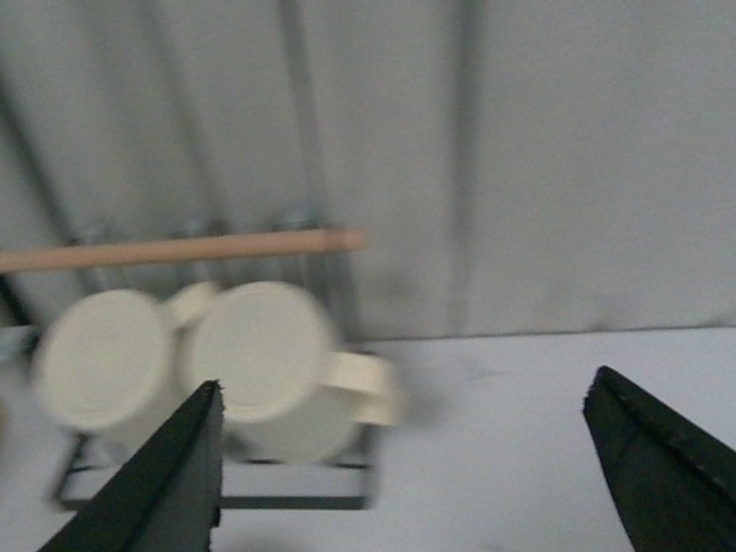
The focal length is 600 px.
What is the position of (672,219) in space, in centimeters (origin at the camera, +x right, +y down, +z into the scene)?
(19.7, -3.7, 39.6)

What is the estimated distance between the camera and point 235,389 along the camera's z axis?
284 millimetres

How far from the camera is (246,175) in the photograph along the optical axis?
359 millimetres

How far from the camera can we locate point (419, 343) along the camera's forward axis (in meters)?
0.502

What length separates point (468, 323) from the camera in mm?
485

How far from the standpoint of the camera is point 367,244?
0.409 metres

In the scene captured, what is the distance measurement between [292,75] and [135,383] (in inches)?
7.02

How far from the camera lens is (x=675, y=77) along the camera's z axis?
1.053ft

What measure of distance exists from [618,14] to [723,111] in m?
0.091

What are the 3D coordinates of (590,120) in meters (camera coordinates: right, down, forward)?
(0.125, -0.088, 0.340)

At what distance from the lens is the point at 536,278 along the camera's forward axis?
443mm

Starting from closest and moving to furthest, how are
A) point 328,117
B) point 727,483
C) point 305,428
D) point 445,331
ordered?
1. point 727,483
2. point 305,428
3. point 328,117
4. point 445,331

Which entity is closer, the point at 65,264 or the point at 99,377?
the point at 99,377

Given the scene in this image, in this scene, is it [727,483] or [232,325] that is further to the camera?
[232,325]

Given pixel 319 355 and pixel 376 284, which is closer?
pixel 319 355

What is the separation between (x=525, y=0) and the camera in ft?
0.953

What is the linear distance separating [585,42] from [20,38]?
0.303 m

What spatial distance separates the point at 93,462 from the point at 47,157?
22.7cm

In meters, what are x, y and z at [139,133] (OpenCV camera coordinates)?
(-0.137, -0.086, 0.347)

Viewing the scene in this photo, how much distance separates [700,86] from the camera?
32.4cm

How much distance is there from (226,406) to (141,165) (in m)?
0.171

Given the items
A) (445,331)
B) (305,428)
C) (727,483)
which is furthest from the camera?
(445,331)

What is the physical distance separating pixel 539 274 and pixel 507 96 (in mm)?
153
